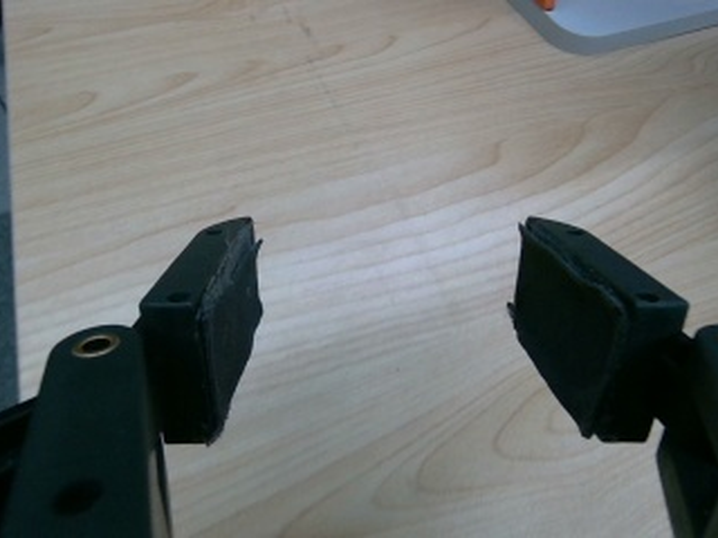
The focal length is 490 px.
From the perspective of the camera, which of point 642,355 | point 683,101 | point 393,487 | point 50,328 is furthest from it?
point 683,101

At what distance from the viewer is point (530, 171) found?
236 millimetres

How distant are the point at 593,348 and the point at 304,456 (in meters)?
0.11

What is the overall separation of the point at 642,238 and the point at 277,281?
0.535 ft

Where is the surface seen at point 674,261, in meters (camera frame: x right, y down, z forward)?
(0.138, -0.003, 0.213)

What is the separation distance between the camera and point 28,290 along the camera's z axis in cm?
18.6

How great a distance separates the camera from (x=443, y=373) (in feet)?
0.59

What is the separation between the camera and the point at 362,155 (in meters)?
0.23

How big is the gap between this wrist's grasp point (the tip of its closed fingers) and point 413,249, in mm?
102

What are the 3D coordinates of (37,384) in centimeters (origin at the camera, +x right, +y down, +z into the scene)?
(-11.2, 4.0, 16.8)

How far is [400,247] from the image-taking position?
207 mm

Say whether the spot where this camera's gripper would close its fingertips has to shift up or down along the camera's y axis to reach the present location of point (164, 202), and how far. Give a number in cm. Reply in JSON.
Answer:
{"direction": "up", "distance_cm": 2.4}

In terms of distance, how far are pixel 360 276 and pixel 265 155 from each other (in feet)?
0.26

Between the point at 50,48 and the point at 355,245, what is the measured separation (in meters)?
0.21

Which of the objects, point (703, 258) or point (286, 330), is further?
point (703, 258)

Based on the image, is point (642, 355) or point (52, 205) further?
point (52, 205)

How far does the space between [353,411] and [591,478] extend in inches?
3.27

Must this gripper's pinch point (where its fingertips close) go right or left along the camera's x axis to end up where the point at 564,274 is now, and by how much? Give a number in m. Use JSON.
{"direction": "right", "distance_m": 0.035}

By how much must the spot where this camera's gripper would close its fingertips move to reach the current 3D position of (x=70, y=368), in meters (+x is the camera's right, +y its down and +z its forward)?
(-0.045, 0.019, -0.040)

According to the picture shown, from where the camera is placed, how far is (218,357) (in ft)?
0.27

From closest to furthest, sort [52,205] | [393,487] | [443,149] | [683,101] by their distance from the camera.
[393,487], [52,205], [443,149], [683,101]

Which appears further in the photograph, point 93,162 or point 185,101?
point 185,101

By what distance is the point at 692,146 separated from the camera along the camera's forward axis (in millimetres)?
253

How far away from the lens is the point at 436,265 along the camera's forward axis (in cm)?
20.4

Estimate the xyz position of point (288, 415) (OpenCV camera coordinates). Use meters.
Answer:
(-0.024, 0.051, 0.168)

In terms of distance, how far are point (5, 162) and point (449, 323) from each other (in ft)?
4.03

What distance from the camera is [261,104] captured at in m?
0.25
